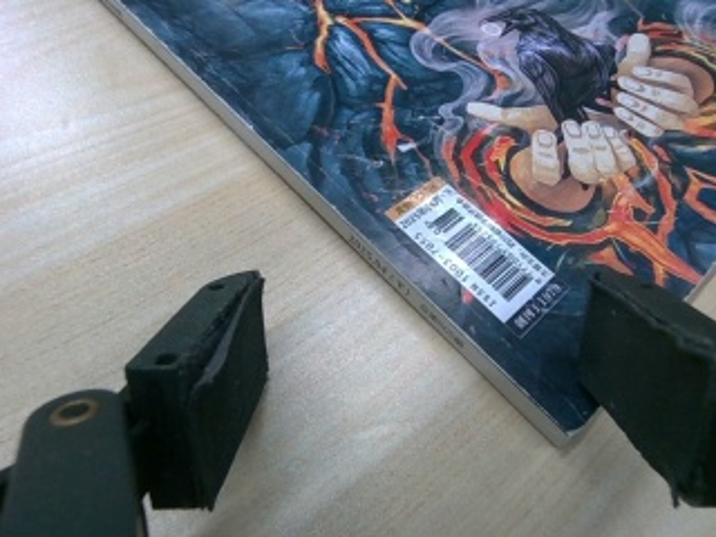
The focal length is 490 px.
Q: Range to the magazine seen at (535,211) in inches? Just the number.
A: 5
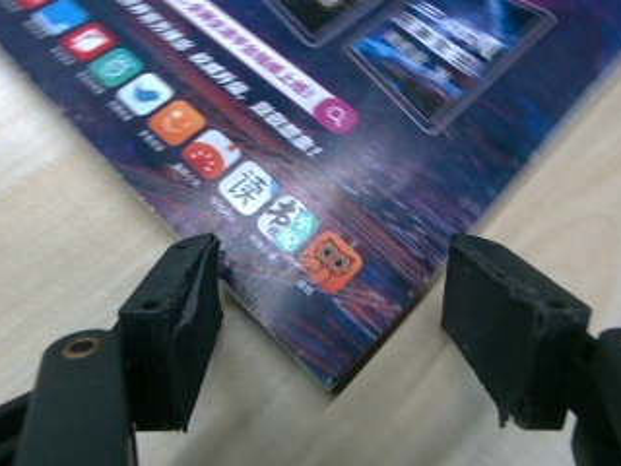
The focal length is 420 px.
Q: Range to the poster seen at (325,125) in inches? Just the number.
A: 5
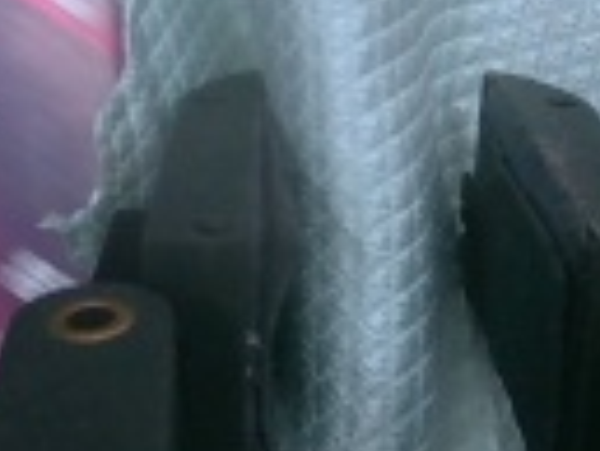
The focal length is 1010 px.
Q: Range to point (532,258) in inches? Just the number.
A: 3
